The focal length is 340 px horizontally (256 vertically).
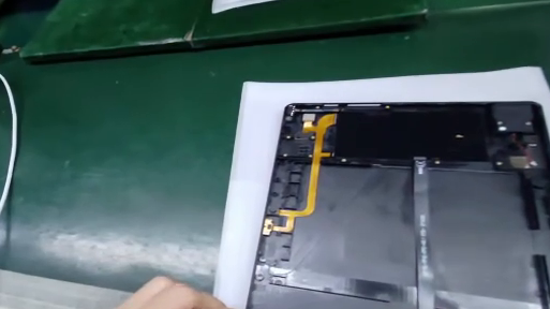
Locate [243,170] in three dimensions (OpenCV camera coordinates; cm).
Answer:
(-2.3, 1.5, 24.9)

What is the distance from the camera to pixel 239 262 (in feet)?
0.672

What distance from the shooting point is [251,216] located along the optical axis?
0.224 metres

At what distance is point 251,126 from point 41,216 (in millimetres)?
196

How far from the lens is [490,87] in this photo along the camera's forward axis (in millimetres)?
290

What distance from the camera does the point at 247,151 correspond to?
262 mm

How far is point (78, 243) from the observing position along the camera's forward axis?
0.218 meters

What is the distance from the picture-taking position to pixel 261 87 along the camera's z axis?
301mm

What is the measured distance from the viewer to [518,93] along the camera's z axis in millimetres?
286

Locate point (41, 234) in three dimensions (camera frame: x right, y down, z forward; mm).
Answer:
(-182, 80, 224)

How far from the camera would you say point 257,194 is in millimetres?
234

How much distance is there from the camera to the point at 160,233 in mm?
222

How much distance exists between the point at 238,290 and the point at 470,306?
0.391 ft

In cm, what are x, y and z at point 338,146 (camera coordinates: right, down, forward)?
(4.2, -0.6, 26.6)
